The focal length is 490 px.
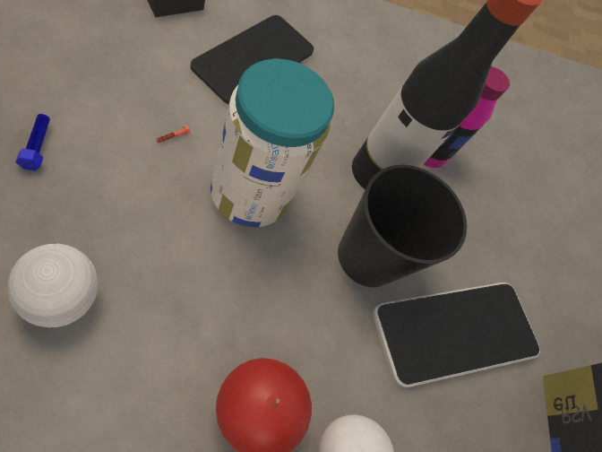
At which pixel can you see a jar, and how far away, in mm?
[270, 140], 346 mm

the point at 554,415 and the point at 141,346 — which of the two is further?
the point at 554,415

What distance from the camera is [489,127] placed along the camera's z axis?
617 millimetres

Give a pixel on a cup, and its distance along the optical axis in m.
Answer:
[404, 223], 0.474 m

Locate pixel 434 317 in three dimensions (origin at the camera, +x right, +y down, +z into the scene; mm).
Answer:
(124, 86, 470)

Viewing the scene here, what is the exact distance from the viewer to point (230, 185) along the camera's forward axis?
1.347ft

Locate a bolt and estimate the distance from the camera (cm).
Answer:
[34,145], 42.3 cm

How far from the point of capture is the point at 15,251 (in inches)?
15.46

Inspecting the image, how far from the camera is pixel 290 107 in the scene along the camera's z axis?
1.153 feet

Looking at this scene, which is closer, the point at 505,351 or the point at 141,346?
the point at 141,346

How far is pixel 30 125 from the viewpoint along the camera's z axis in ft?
1.463

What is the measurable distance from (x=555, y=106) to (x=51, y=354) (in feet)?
2.160

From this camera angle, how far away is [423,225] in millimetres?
458

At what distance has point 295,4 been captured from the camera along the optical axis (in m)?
0.619

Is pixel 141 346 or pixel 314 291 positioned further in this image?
pixel 314 291

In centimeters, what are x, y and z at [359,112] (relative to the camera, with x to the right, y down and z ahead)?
(6.7, -13.0, 56.9)

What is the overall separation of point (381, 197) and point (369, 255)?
0.067 meters

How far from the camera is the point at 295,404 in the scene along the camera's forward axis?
0.344 meters

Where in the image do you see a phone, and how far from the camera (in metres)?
(248, 51), 0.552 metres

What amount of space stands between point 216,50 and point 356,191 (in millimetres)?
221

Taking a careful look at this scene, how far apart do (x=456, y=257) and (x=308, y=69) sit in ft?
0.852
